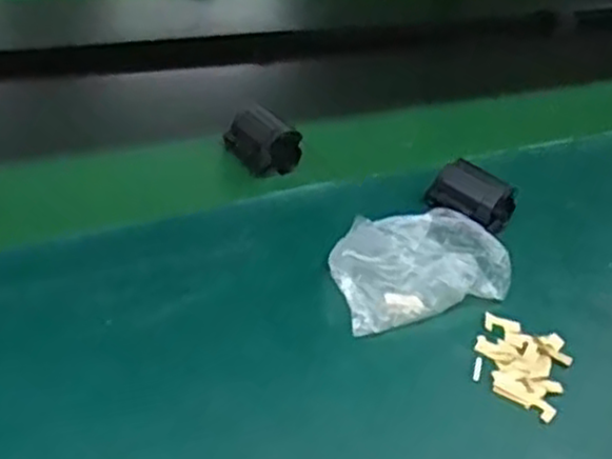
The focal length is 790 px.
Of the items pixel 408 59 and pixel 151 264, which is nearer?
pixel 151 264

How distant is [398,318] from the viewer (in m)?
0.60

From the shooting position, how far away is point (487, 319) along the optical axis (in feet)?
2.04

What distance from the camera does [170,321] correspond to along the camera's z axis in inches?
21.89

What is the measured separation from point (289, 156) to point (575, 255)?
0.903 feet

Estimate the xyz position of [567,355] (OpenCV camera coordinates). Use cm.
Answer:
(19.9, 9.6, 60.7)

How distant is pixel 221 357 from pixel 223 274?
7.9 cm

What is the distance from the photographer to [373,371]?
0.56 meters

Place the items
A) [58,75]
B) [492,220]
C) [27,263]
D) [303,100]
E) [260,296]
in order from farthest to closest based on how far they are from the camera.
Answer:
[303,100] → [58,75] → [492,220] → [260,296] → [27,263]

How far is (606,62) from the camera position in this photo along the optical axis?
1.33m

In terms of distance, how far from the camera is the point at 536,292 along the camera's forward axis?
664mm

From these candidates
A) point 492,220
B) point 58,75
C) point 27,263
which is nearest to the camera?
point 27,263

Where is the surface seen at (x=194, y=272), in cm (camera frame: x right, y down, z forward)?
(-8.5, 3.2, 59.6)

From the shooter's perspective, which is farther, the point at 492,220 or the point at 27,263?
the point at 492,220

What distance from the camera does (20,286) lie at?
523mm

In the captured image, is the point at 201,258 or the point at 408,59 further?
the point at 408,59

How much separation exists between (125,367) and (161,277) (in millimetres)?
83

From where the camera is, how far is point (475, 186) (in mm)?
709

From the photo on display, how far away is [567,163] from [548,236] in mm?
154

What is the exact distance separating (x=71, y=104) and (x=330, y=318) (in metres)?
0.56

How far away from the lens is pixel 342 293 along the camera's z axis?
2.001ft

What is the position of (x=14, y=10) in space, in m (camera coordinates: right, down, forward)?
(-0.413, -0.311, 1.103)

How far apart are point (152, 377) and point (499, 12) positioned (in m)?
1.01
